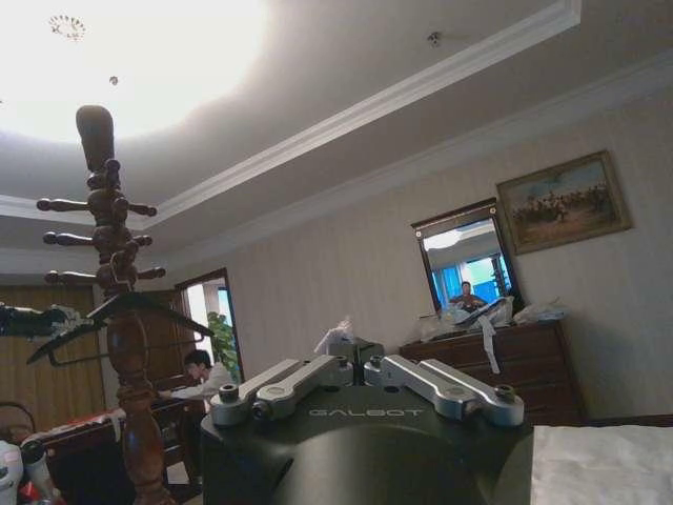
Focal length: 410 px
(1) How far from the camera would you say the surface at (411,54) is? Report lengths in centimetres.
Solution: 247.2 centimetres or so.
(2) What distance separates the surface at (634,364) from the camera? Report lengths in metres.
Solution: It's roughly 2.881 metres from the lens.
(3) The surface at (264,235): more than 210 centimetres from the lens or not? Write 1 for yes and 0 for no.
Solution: 1
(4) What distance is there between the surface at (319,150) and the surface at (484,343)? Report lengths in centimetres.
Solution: Roughly 190.1 centimetres.
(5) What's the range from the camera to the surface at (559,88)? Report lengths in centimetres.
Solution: It's roughly 304.6 centimetres from the lens.
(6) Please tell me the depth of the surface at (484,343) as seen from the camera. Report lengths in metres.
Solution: Depth: 2.934 metres.
